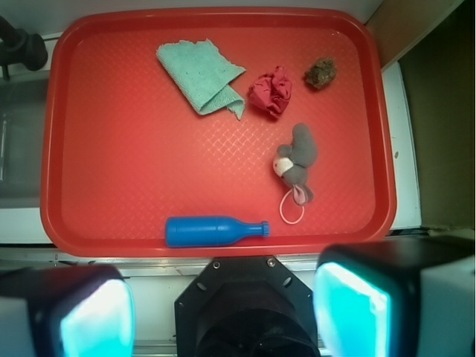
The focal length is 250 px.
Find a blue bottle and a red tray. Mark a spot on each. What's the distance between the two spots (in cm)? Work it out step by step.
Blue bottle: at (211, 231), depth ≈ 25.2 cm
Red tray: at (82, 231), depth ≈ 27.9 cm
Offset in the image plane ≈ 15.2 cm
Depth offset = 27.9 - 25.2 = 2.7 cm
Distance = sqrt(offset in the image plane^2 + depth offset^2) = sqrt(15.2^2 + 2.7^2) = 15.4 cm
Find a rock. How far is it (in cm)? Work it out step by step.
Pixel: (320, 72)
Edges: (310, 85), (333, 62)
Apparent size = sqrt((333 - 310)^2 + (85 - 62)^2) = 33 px
Real size ≈ 3.8 cm
Depth = focal length * real size / apparent size = 250 * 3.8 / 33 = 28.8 cm
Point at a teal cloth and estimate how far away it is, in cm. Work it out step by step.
Pixel: (198, 75)
Edges: (184, 41), (240, 118)
Apparent size = sqrt((240 - 184)^2 + (118 - 41)^2) = 95 px
Real size ≈ 12.1 cm
Depth = focal length * real size / apparent size = 250 * 12.1 / 95 = 31.8 cm
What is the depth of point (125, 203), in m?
0.283
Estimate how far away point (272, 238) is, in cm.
27.9
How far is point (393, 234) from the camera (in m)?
0.297
